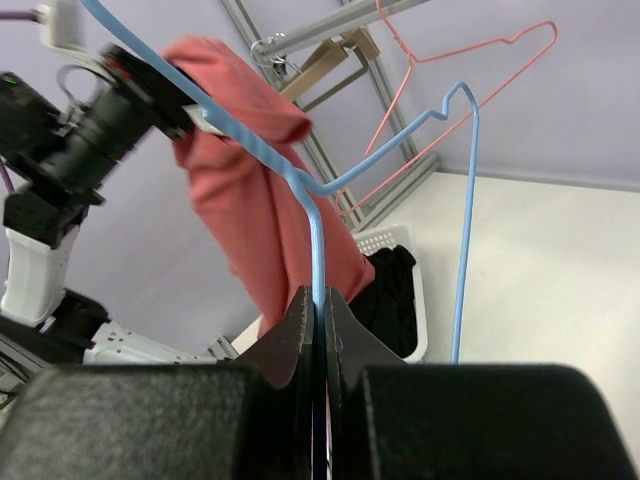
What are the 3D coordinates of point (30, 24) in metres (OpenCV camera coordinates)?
(-0.467, -0.350, 0.618)

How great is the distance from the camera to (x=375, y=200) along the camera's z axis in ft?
3.47

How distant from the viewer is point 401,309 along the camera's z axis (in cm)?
64.1

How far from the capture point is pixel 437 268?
801mm

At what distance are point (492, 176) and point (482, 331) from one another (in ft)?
1.59

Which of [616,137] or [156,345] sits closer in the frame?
[156,345]

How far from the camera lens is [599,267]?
625mm

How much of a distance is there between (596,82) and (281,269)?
0.62m

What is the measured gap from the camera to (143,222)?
2.584 feet

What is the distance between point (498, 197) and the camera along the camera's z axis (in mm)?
877

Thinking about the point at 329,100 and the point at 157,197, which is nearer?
the point at 157,197

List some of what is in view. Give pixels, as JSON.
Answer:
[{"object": "blue hanger", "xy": [316, 235]}]

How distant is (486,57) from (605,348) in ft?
1.89

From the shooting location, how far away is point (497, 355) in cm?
59.6

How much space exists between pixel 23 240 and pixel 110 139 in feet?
0.50

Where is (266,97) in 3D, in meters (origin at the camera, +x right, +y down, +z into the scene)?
(-0.059, -0.150, 0.399)

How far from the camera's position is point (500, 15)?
27.47 inches

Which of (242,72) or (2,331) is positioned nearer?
(242,72)
